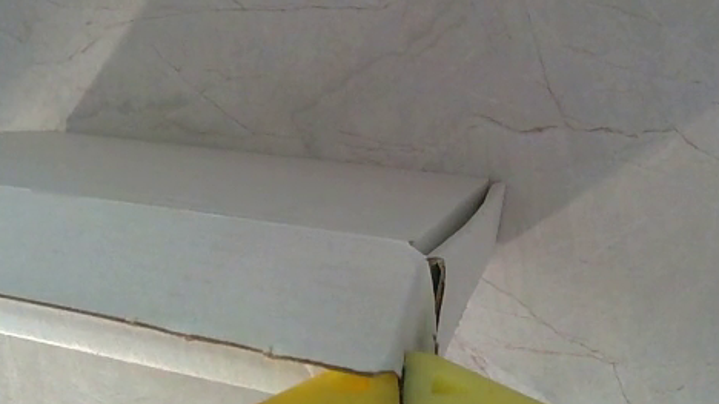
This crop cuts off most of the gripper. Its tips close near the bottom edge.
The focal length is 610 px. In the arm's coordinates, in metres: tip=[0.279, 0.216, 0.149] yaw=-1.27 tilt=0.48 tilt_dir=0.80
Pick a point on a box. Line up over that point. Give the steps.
Box: pixel (183, 249)
Spot straight below the gripper: (482, 242)
Error right in the image ~ -0.042 m
Error up in the image ~ 0.018 m
Image right, in the arm's axes = (cos(yaw), sin(yaw)) = (cos(-1.27), sin(-1.27)) = (0.296, -0.955)
Image up, in the arm's axes = (-sin(yaw), cos(yaw)) = (0.955, 0.296)
Move = error right * image right + error up * image up = -0.042 * (0.296, -0.955) + 0.018 * (0.955, 0.296) = (0.005, 0.045) m
New position = tip + move = (0.279, 0.216) + (0.005, 0.045) = (0.284, 0.261) m
Distance to move = sqrt(0.005**2 + 0.045**2) = 0.045 m
Lined up to begin with (within 0.02 m)? 0.045 >= 0.02, so no
